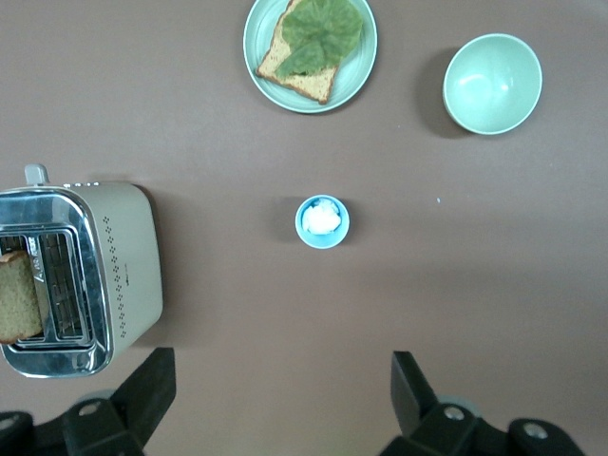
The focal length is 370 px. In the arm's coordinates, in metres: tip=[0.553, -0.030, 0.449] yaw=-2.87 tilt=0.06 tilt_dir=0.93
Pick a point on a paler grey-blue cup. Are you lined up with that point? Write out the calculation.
Paler grey-blue cup: pixel (323, 220)
Going straight down, the gripper lands at: (313, 239)
Offset right in the image ≈ 0.016 m
Offset up in the image ≈ 0.027 m
Image right, in the arm's axes = (cos(yaw), sin(yaw)) = (cos(-2.87), sin(-2.87)) = (-0.963, -0.268)
Image up, in the arm's axes = (-sin(yaw), cos(yaw)) = (0.268, -0.963)
Move = offset right × image right + offset up × image up = 0.016 × (-0.963, -0.268) + 0.027 × (0.268, -0.963) = (-0.008, -0.030) m
Target = tip + move = (0.553, -0.030) + (-0.008, -0.030) = (0.545, -0.060) m
Distance to move = √((-0.008)² + (-0.030)²) = 0.031 m
Lined up (within 0.02 m)? 0.031 ≥ 0.02, so no
